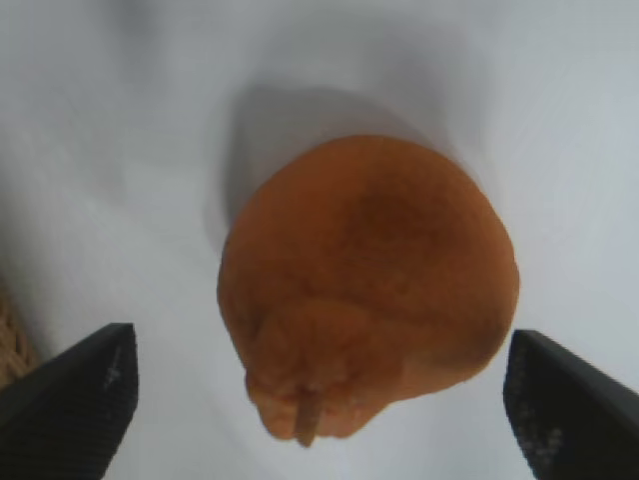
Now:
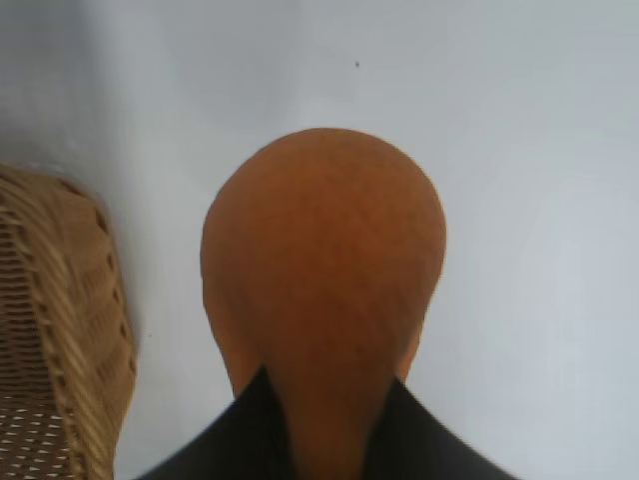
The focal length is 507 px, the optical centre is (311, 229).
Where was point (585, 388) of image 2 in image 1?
out of view
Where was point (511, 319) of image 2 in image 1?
[618, 359]
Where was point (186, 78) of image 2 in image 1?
out of view
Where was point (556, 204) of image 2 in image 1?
out of view
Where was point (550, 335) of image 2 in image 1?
out of view
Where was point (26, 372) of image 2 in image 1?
out of view
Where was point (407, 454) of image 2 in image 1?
on the gripper
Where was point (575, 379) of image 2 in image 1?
out of view
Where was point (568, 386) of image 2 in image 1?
out of view
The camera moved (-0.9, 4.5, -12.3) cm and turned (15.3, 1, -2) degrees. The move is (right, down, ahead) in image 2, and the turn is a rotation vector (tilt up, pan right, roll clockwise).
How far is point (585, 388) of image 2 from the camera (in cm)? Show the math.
In image 1: out of view, so can't triangulate
Depth by eye ≈ 29.1 cm
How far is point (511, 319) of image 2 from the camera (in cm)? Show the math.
In image 1: (618, 359)
Lens distortion: small
Corrected for the turn = (618, 359) rotated by (-15.3, -1, 2) degrees = (633, 528)
Shift in y = 528 - 319 = 209 px
Pixels from centre = 528 - 229 = 299 px
Depth = (focal length × move down - pixels from centre × move ahead) / shift = (507 × 4.5 - 299 × (-12.3)) / 209 = (2281.5 - (-3677.7)) / 209 = 5959.2 / 209 = 28.5 cm
